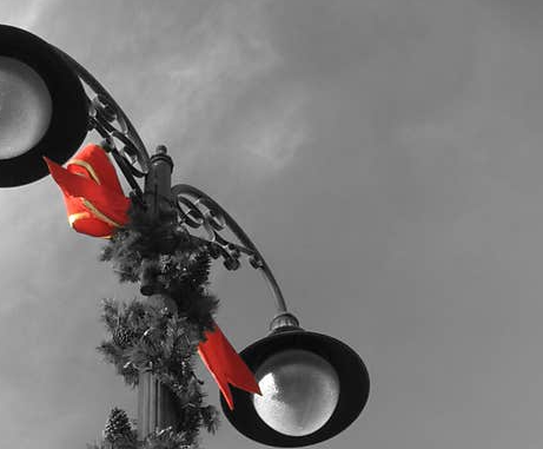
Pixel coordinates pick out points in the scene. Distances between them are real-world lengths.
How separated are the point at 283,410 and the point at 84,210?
1651mm

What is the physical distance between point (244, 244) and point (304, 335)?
40.8 inches

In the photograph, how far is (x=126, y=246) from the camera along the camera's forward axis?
4057 mm

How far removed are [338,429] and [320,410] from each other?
0.41 m

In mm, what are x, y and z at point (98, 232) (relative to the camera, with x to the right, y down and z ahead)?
(-926, 43, 4205)

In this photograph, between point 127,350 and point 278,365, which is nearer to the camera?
point 127,350

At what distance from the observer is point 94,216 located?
417 cm

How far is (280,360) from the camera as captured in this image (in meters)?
4.76

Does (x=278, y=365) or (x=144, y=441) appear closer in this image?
(x=144, y=441)

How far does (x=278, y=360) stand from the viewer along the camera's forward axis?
4.76m

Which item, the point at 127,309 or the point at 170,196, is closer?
the point at 127,309

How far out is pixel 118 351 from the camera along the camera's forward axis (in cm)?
393

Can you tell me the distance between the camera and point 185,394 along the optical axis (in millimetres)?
3900

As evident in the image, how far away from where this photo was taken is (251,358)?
190 inches

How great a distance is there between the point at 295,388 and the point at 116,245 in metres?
1.39

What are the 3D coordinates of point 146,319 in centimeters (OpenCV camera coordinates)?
(-62, 47, 390)

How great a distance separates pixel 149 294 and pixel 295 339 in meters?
1.18

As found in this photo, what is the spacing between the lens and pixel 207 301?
4.01 metres

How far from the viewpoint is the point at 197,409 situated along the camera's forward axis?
395 centimetres

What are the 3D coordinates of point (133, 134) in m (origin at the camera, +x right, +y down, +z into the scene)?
(-0.83, -0.54, 4.78)

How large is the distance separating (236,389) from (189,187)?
4.36ft
